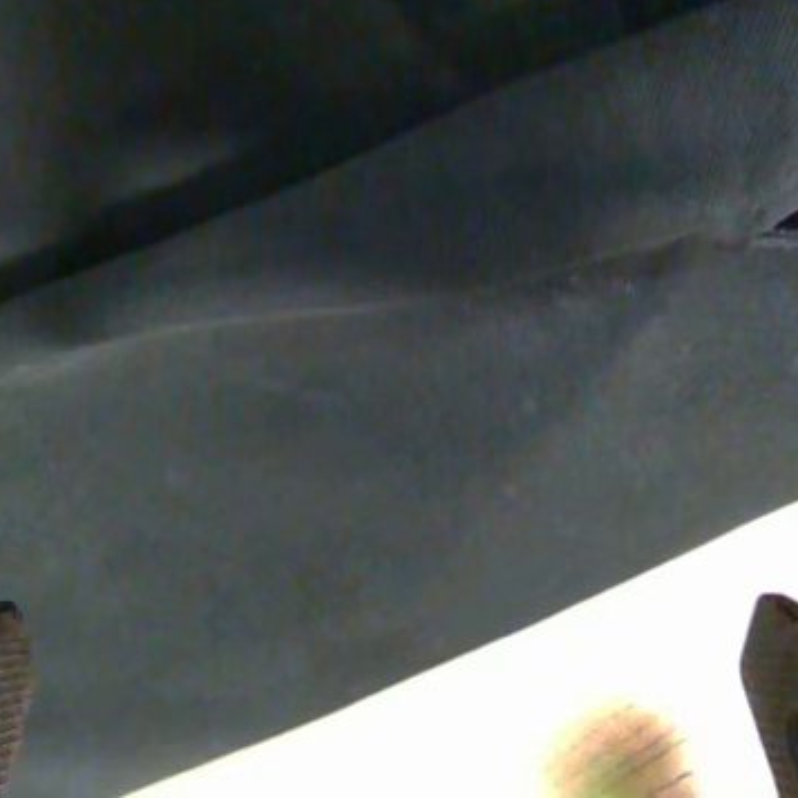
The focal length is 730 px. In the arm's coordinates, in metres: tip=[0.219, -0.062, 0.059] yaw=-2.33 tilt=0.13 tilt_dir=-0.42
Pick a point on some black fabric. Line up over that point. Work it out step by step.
Black fabric: at (305, 443)
Where the gripper would land: (395, 449)
Gap right in the picture ≈ -0.020 m
Gap up in the picture ≈ 0.001 m
Picture right, in the arm's axes = (cos(yaw), sin(yaw)) = (cos(-2.33), sin(-2.33)) = (-0.688, -0.725)
Picture up, in the arm's axes = (-sin(yaw), cos(yaw)) = (0.725, -0.688)
Move = gap right × picture right + gap up × picture up = -0.020 × (-0.688, -0.725) + 0.001 × (0.725, -0.688) = (0.014, 0.014) m
Target = tip + move = (0.219, -0.062) + (0.014, 0.014) = (0.233, -0.048) m
Distance to move = √(0.014² + 0.014²) = 0.01980 m
Lined up already (within 0.02 m)? 0.01980 < 0.02, so yes
